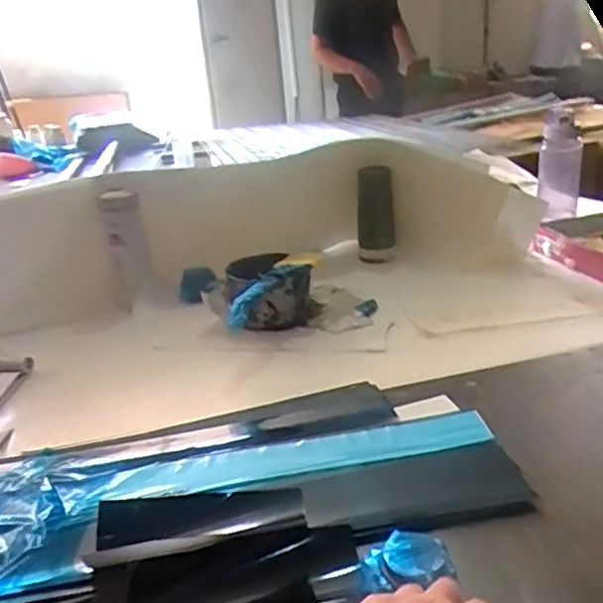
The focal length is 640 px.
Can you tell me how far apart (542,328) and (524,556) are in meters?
0.424

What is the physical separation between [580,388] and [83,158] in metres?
2.300

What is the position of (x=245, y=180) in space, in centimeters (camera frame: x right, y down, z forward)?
(-9.9, -21.5, 112.3)

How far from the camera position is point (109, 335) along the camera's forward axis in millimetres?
1132

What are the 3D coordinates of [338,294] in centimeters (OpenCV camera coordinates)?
(6.4, -1.3, 109.8)

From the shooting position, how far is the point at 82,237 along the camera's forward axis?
1.086 metres

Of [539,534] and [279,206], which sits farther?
[279,206]

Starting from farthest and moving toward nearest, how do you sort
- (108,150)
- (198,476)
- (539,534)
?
1. (108,150)
2. (198,476)
3. (539,534)

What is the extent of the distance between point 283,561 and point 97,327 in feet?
2.490

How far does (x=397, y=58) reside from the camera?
2.656 metres

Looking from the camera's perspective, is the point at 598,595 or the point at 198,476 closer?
the point at 598,595

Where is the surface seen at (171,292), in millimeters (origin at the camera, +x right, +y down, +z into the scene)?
(-245, -18, 1194)

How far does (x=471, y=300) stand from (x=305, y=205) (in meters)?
0.362

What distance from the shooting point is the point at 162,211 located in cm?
110.7

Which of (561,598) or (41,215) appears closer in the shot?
(561,598)

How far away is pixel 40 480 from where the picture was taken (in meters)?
0.705

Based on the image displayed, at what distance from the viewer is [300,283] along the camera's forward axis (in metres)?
0.991

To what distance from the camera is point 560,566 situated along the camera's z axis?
51.9 centimetres

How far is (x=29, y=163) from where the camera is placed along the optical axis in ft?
8.557

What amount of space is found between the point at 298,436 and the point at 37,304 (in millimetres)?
653

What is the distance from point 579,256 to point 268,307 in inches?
21.52

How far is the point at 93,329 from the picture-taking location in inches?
45.56

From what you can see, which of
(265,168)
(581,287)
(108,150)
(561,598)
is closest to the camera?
(561,598)
